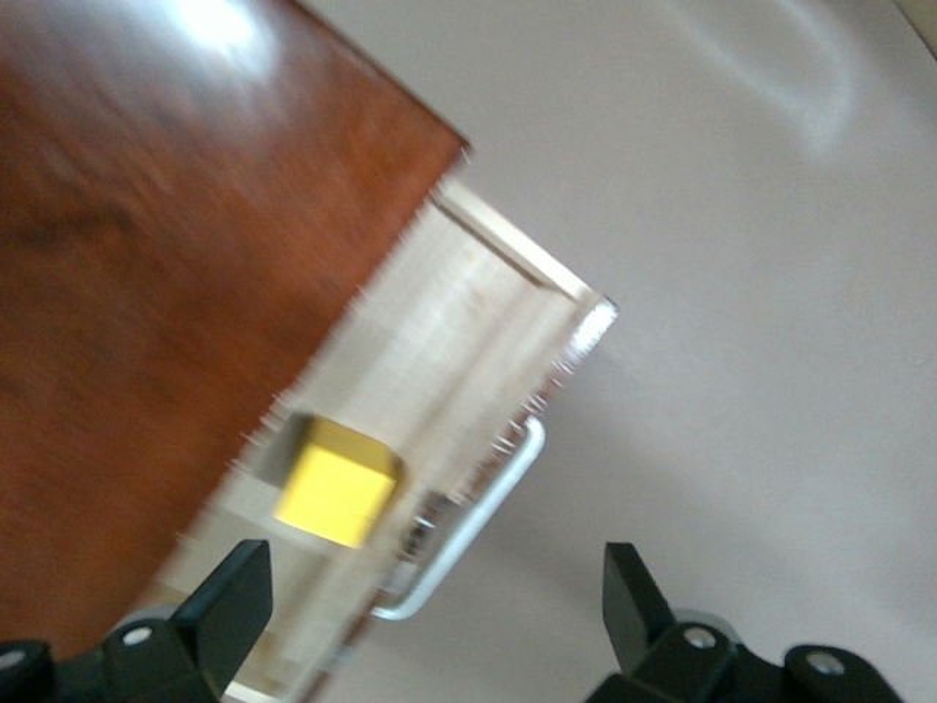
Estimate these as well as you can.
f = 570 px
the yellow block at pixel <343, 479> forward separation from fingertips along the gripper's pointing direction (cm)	16.0
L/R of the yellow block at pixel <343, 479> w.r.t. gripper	left
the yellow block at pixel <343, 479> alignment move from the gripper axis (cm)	left by 6.5 and down by 2.2
